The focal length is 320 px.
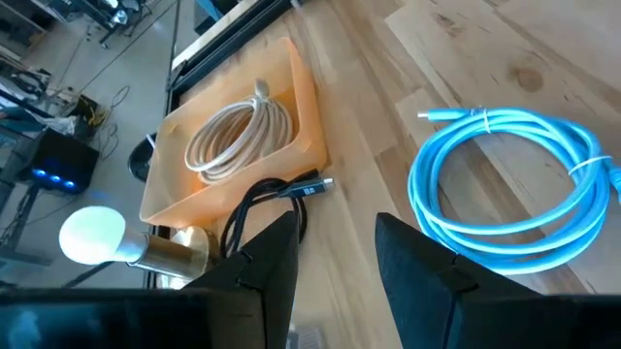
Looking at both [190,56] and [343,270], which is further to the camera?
[190,56]

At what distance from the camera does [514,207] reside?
0.783ft

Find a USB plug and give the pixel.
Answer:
(309, 188)

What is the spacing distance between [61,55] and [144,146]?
573.4cm

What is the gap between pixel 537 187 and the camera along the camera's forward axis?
0.24m

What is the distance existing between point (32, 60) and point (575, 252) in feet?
20.24

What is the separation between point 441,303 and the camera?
65mm

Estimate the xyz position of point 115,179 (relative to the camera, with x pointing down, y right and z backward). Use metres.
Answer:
(0.023, -1.782, -2.823)

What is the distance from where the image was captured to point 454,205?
0.26 meters

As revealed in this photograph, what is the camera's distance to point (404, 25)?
399 millimetres

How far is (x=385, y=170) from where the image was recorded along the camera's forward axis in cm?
31.7

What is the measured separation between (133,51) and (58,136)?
178.5 cm

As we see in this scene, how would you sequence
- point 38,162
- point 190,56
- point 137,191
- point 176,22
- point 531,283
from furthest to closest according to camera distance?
point 176,22 > point 38,162 > point 137,191 > point 190,56 > point 531,283

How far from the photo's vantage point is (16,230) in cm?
302.2

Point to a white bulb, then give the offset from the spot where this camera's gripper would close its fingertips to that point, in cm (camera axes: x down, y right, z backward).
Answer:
[92,236], offset (3.9, -22.7, -19.7)

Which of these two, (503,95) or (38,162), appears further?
(38,162)

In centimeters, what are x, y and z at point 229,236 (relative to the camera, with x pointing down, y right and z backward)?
(7.3, -10.3, -39.0)

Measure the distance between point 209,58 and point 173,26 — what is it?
12.958 ft

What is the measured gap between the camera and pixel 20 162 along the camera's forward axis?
9.595ft
